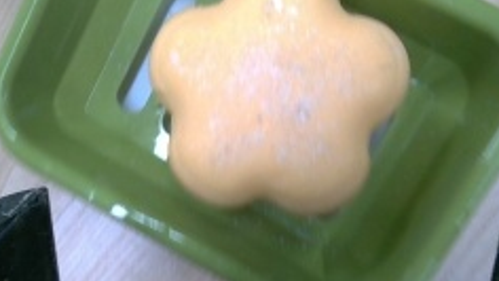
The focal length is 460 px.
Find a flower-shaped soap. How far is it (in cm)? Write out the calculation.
Position in the image: (280, 70)
Edges: (180, 14), (366, 177)
Apparent size = sqrt((366 - 180)^2 + (177 - 14)^2) = 247 px
Actual size ≈ 6.1 cm
Depth = focal length * actual size / apparent size = 460 * 6.1 / 247 = 11.4 cm
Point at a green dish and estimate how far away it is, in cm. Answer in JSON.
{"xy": [339, 267], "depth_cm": 14.2}
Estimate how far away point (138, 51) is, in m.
0.15
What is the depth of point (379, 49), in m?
0.10
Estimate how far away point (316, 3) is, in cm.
10.6
